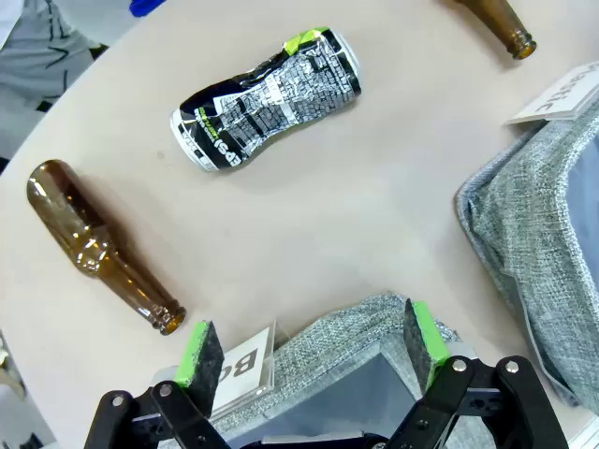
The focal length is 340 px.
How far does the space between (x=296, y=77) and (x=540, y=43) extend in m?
0.243

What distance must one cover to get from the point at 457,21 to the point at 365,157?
162 mm

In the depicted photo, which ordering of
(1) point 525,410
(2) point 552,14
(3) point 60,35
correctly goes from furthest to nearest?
(3) point 60,35
(2) point 552,14
(1) point 525,410

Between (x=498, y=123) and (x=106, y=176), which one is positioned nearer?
(x=498, y=123)

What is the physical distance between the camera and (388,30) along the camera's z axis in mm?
250

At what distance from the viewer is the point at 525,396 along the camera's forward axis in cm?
7.2

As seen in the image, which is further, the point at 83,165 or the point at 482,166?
the point at 83,165

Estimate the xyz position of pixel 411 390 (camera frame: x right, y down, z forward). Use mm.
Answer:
(80, 115, 216)

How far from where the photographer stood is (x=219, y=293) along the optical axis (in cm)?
25.0

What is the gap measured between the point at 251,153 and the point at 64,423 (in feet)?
1.154

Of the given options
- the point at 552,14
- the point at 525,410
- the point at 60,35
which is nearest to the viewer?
the point at 525,410

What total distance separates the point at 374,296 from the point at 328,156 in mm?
106

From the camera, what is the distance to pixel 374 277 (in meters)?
0.235

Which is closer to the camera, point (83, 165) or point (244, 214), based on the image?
point (244, 214)

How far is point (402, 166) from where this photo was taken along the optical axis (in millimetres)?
239

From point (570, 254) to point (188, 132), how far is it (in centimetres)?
22.7

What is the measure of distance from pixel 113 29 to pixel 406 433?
4.081 ft

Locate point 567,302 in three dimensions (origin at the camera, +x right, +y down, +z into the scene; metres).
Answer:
(0.132, 0.036, 0.127)

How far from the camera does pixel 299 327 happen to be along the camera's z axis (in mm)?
239

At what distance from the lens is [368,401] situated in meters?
0.221

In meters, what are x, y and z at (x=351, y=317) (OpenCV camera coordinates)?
(0.030, 0.051, 0.191)

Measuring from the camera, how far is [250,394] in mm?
169

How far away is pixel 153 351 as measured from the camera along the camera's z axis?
0.835ft
